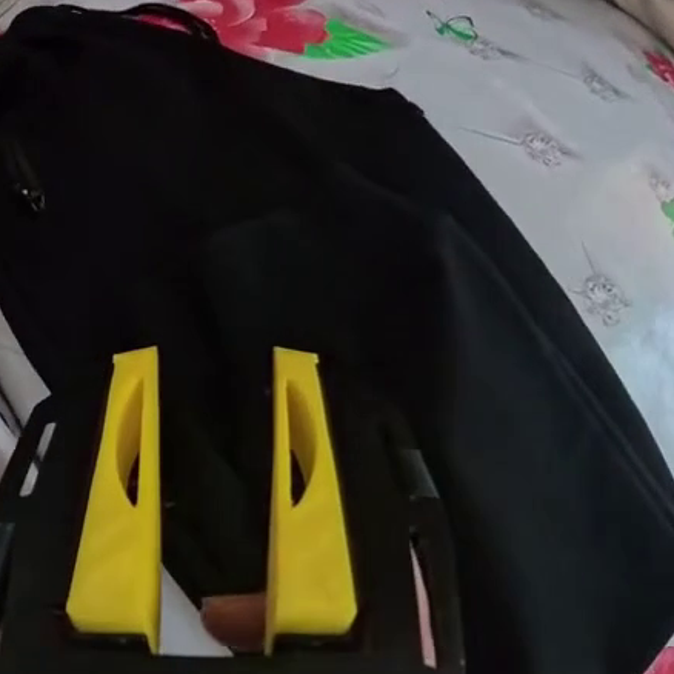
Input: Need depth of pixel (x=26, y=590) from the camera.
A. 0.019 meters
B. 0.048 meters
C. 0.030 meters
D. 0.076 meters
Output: B
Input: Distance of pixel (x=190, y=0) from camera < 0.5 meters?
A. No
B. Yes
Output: B
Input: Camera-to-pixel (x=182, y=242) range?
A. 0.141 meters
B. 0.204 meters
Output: B
